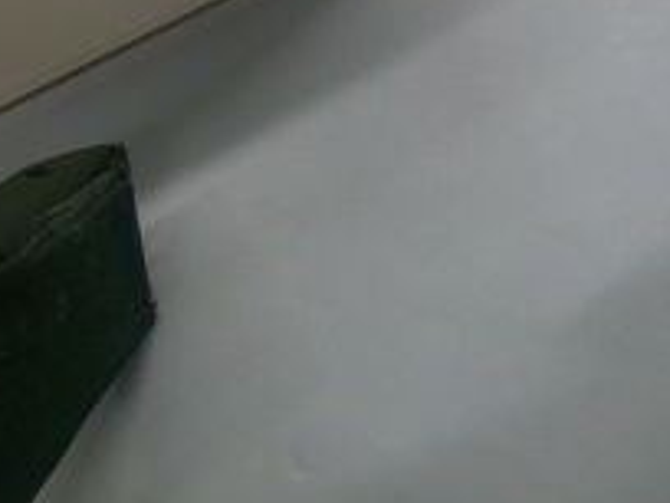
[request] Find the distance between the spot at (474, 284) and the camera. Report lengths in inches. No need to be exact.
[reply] 4
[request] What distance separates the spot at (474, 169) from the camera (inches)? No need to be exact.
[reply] 4
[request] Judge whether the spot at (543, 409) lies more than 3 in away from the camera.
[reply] yes
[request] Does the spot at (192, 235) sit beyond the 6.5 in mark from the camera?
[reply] no
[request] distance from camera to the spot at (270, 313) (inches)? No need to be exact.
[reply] 4
